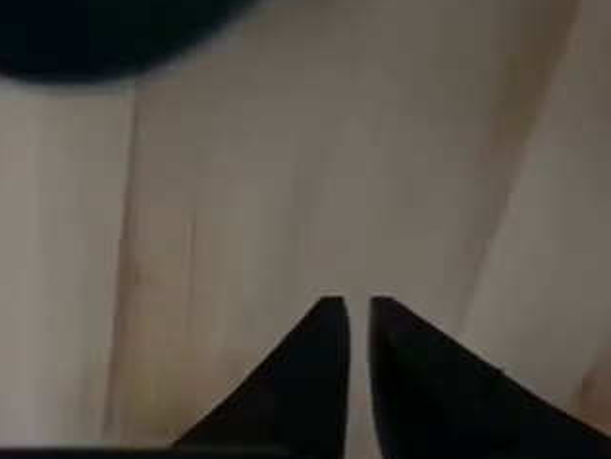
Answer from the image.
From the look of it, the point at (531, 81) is 20cm from the camera.
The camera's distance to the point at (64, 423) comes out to 31cm.
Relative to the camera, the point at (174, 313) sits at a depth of 27cm.
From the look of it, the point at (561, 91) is 20cm from the camera.
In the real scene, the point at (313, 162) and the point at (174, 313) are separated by 9cm, point to point.
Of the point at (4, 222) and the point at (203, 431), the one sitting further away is the point at (4, 222).
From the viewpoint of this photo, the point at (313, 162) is 23cm away.
